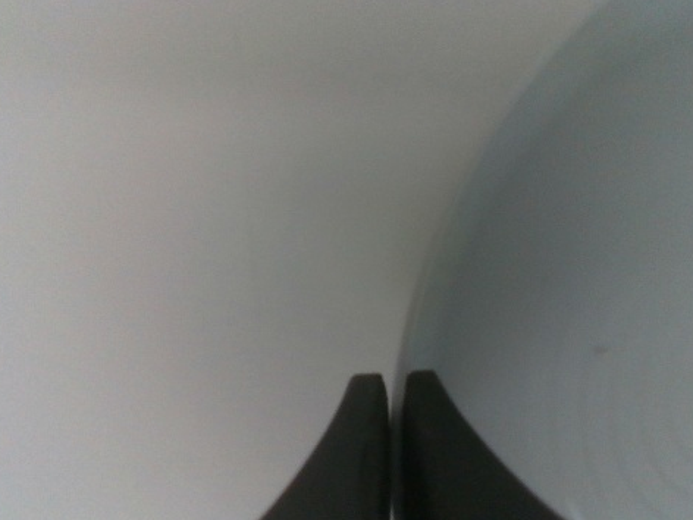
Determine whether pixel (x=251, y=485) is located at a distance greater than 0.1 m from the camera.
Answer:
Yes.
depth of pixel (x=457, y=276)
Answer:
0.136 m.
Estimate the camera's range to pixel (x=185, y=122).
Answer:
0.155 m.
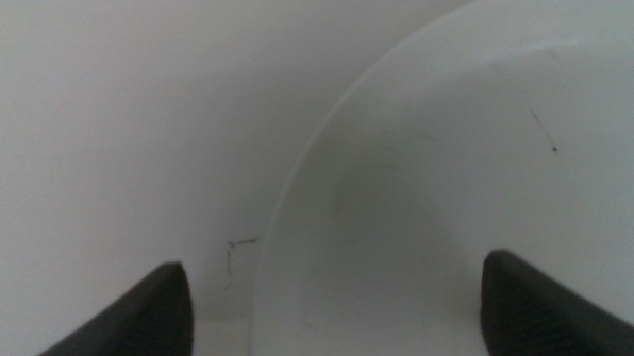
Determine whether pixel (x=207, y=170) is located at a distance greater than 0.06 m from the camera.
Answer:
Yes.
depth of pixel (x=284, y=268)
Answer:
0.130 m.
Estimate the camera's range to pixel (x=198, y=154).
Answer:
0.148 m.
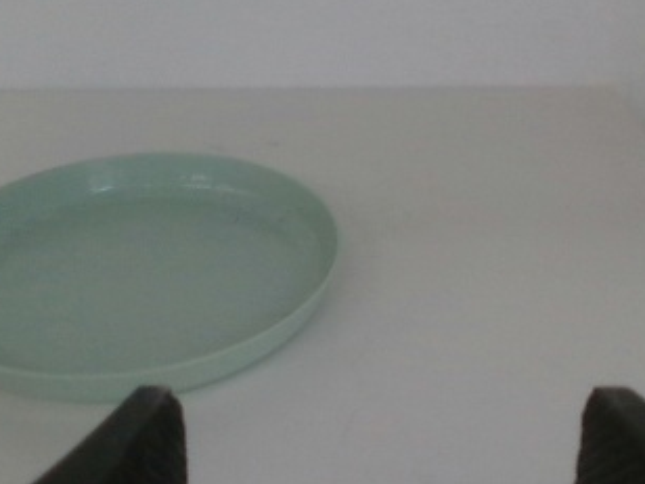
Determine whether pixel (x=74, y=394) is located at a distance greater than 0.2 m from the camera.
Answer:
Yes.
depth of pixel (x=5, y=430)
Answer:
0.362 m.
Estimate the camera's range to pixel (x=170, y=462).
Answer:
0.108 m.
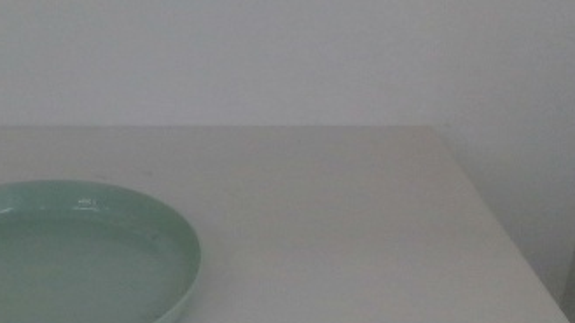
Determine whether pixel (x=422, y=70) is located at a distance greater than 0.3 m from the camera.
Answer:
Yes.
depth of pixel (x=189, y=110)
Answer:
0.641 m.
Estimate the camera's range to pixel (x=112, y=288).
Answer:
0.428 m.
